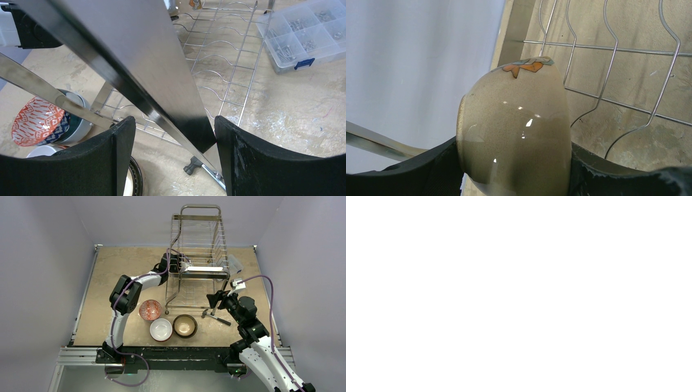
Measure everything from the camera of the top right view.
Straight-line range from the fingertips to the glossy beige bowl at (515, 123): 7.0 cm.
